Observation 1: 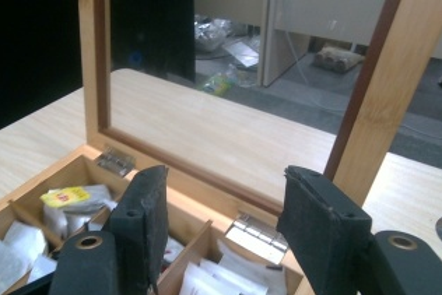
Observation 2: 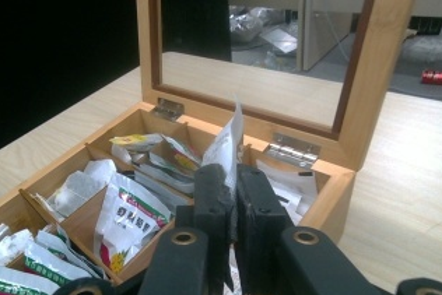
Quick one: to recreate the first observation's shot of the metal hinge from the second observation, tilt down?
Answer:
no
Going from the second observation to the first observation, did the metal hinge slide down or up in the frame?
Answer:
down
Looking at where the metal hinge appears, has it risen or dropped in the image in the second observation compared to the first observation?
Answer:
risen
